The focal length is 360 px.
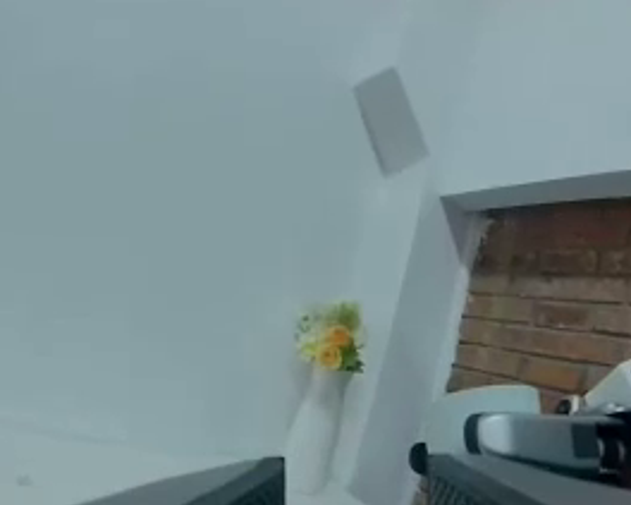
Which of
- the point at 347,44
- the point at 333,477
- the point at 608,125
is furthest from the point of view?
the point at 347,44

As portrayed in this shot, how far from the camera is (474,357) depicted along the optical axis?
0.69 m

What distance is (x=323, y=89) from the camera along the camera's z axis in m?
0.77

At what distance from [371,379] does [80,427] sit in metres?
0.52

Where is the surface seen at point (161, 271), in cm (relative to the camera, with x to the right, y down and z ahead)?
(-26.4, 2.9, 60.1)

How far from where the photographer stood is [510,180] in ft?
2.01

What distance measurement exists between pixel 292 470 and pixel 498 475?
60.3 centimetres

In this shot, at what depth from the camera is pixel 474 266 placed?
769 millimetres

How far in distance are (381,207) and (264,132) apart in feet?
0.98

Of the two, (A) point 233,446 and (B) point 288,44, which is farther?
(B) point 288,44

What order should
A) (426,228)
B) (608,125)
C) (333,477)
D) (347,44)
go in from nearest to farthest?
(608,125), (333,477), (426,228), (347,44)

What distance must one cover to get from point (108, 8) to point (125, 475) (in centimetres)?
77.8

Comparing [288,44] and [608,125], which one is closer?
[608,125]

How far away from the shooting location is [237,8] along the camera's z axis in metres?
0.67

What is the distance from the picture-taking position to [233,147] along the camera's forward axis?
67.0 cm

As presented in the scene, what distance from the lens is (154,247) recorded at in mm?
595

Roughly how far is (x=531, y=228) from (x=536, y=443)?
65.8 cm

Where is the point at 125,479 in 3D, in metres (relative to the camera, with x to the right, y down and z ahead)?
(-0.305, 0.342, 0.470)

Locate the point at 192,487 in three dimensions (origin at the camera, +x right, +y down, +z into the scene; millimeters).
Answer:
(-30, 53, 71)

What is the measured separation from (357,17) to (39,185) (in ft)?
2.55

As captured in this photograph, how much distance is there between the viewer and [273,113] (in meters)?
0.71

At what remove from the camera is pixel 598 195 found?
0.53 m

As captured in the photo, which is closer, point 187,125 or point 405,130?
point 187,125
